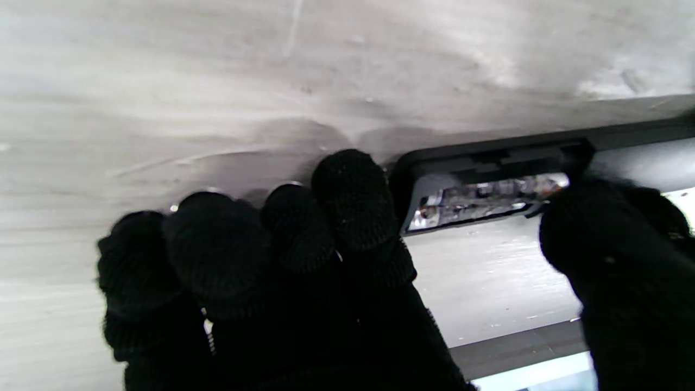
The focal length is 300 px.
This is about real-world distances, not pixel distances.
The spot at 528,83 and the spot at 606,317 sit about 0.06 metres from each other.
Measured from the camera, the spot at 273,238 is 0.08 metres away.
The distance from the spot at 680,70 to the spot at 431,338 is 0.11 metres.
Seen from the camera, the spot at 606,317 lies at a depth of 0.08 metres.
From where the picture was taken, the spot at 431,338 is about 0.09 metres away.
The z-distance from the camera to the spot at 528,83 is 0.07 metres.
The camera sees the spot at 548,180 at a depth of 0.09 metres.
